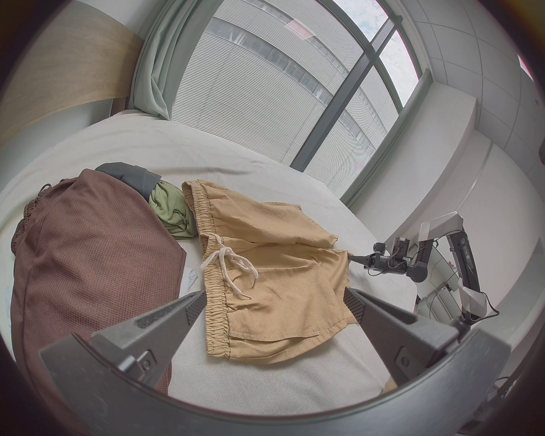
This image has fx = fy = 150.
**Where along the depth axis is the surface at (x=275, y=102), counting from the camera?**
About 100.2 centimeters

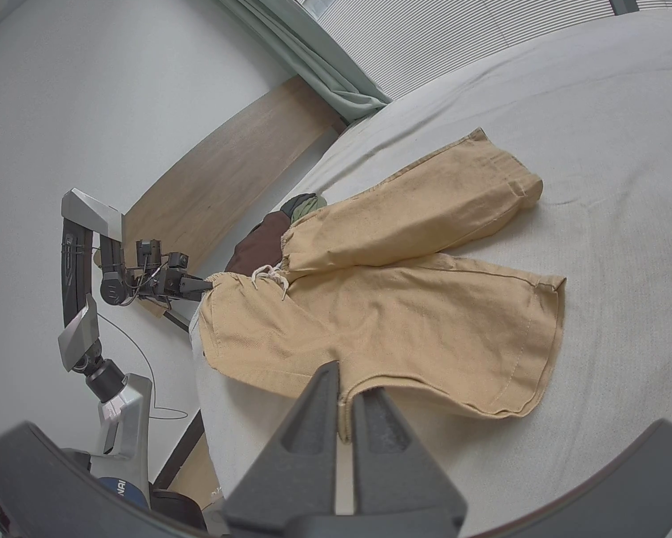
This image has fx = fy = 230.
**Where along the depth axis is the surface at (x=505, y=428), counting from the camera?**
About 10.8 centimeters

